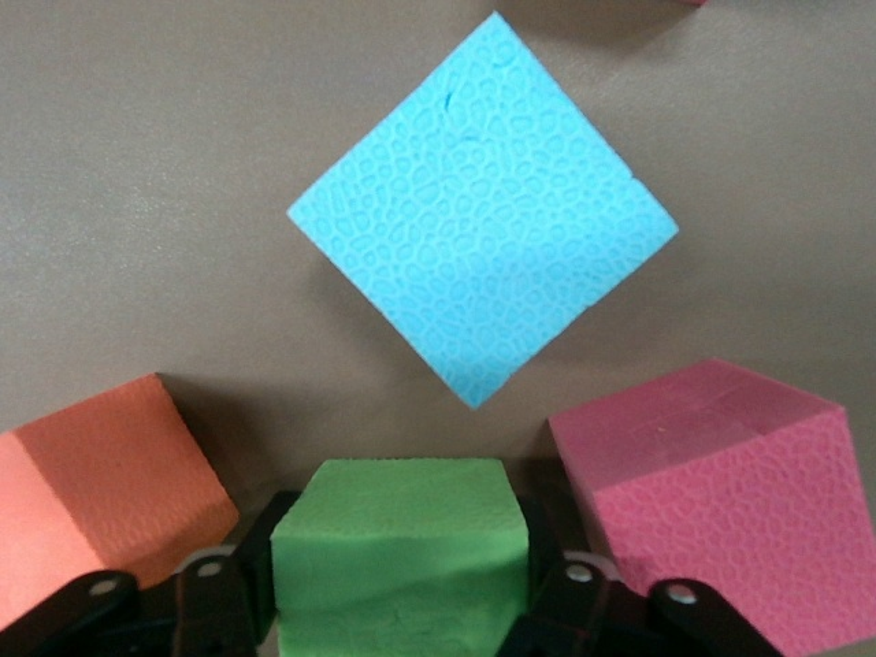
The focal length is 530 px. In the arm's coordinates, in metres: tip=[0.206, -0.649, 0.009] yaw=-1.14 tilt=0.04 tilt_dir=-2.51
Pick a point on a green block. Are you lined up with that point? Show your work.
Green block: pixel (398, 541)
Spot straight below the gripper: (408, 535)
Gap right in the picture ≈ 0.001 m
Gap up in the picture ≈ 0.018 m
Picture right, in the arm's axes = (cos(yaw), sin(yaw)) = (cos(-1.14), sin(-1.14)) = (0.418, -0.909)
Picture up, in the arm's axes = (-sin(yaw), cos(yaw)) = (0.909, 0.418)
Move = gap right × picture right + gap up × picture up = 0.001 × (0.418, -0.909) + 0.018 × (0.909, 0.418) = (0.017, 0.007) m
Target = tip + move = (0.206, -0.649) + (0.017, 0.007) = (0.223, -0.642) m
Distance to move = √(0.017² + 0.007²) = 0.018 m
Lined up (within 0.02 m)? 0.018 < 0.02, so yes
